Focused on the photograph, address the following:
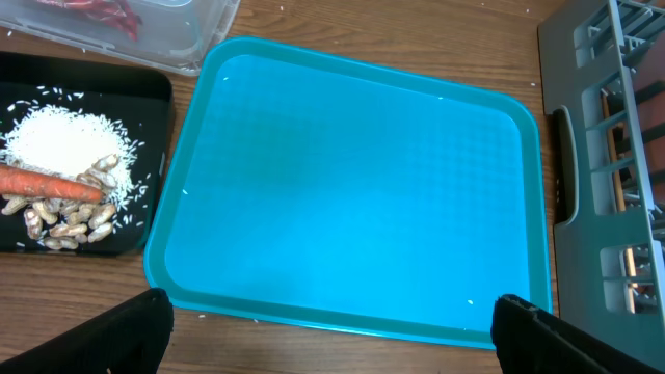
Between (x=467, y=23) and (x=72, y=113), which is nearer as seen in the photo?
(x=72, y=113)

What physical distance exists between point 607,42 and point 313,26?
1.154 feet

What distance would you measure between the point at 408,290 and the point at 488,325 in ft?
0.307

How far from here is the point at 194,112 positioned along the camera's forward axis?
0.356 m

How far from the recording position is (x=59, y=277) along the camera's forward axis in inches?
11.86

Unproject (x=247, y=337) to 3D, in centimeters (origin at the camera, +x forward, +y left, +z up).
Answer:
(31.3, 8.0, -13.9)

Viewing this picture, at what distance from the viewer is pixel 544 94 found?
1.508 feet

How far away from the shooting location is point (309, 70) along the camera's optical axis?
1.337 feet

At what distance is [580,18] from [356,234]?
1.313 ft

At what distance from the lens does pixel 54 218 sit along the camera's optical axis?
0.311 metres

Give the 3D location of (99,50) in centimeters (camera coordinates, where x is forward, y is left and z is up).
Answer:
(37.1, 26.0, 15.3)

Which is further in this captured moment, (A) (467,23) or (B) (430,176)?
(A) (467,23)

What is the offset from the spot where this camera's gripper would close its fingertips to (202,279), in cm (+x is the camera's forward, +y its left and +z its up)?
(22.3, 12.4, -5.3)

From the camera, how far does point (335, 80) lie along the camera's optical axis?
41.0 cm

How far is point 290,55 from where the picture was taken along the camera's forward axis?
0.399m

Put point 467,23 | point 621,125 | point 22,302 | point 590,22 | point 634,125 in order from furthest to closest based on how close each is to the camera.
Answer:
point 467,23 → point 590,22 → point 621,125 → point 634,125 → point 22,302

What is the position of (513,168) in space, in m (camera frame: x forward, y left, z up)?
(0.416, -0.223, 0.024)

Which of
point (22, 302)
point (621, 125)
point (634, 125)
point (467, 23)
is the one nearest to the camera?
point (22, 302)

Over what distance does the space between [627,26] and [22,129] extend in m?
0.752

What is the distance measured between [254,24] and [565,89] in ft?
1.324

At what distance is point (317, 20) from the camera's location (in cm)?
43.4

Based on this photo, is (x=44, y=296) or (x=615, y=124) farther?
(x=615, y=124)

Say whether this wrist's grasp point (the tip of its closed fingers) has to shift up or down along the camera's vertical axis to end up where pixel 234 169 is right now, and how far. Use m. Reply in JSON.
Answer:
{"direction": "up", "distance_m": 0.053}

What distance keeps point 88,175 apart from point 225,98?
0.508ft

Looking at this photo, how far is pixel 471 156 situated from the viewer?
0.410 metres

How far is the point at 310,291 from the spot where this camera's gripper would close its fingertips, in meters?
0.247

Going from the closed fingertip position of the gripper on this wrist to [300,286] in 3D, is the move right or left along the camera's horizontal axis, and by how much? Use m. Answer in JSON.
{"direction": "left", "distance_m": 0.031}
